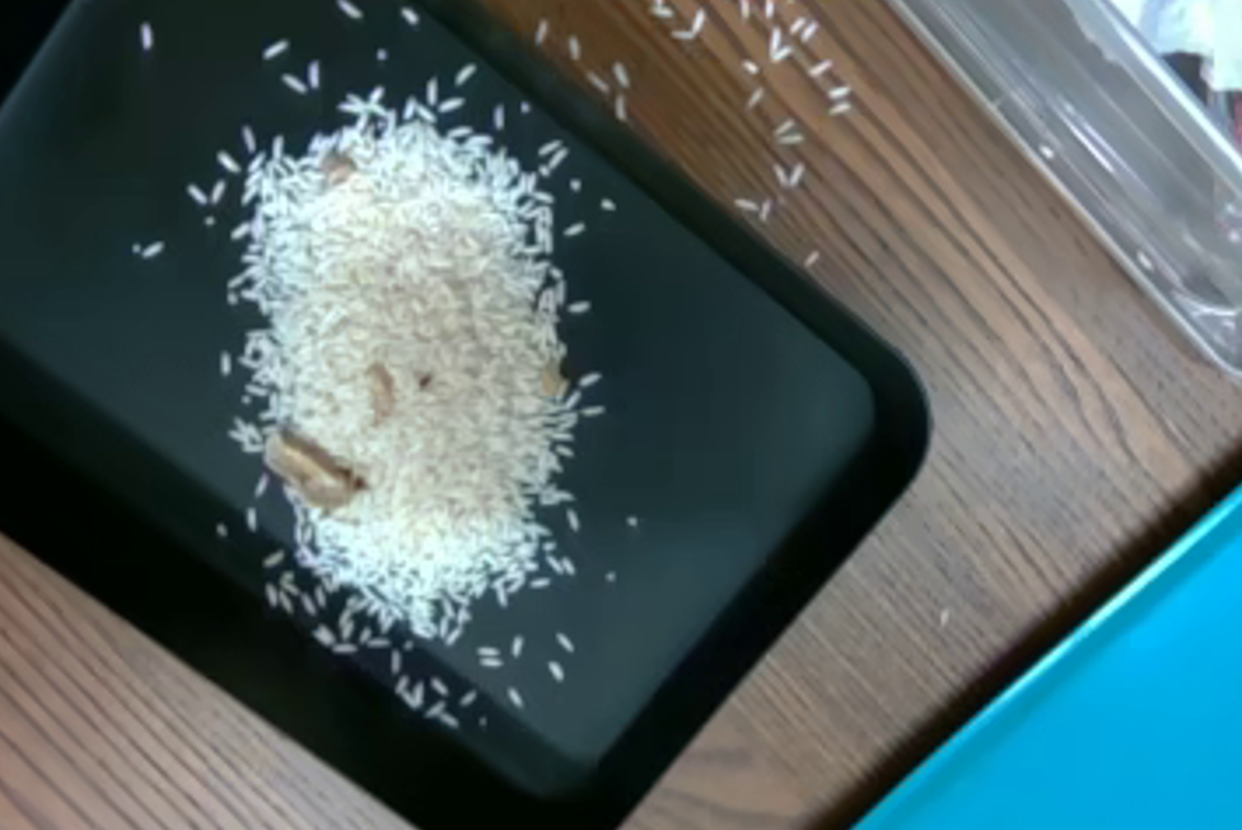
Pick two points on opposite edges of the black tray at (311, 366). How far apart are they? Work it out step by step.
Physical size ≈ 20.6 cm
Endpoints: (133, 620), (533, 54)
Size in the image = √((533 - 133)² + (620 - 54)²) = 693 px
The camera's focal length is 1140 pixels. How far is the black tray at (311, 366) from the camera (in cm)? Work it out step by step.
Depth = focal length · physical size / size in the image = 1140 · 20.6 / 693 = 33.9 cm
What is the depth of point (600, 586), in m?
0.347
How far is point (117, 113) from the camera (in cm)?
31.5
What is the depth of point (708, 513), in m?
0.344
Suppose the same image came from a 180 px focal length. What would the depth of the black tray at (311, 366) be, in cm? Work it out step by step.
Depth = focal length · physical size / size in the image = 180 · 20.6 / 693 = 5.4 cm
